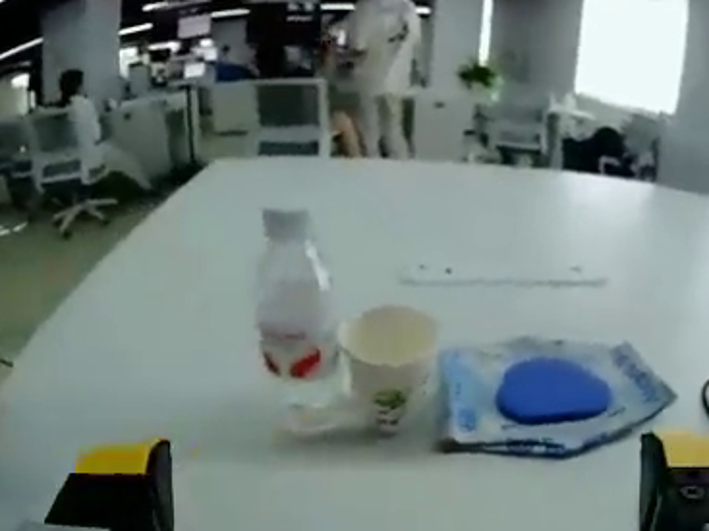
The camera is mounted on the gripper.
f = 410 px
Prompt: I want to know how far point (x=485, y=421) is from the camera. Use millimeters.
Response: 298 mm

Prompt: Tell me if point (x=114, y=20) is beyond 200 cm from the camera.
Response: Yes

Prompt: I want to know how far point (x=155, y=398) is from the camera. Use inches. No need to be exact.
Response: 13 in

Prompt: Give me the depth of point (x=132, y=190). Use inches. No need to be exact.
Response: 118 in

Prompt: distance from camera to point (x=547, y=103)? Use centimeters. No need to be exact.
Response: 294 cm

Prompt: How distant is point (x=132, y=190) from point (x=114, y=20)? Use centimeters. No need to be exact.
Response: 329 cm

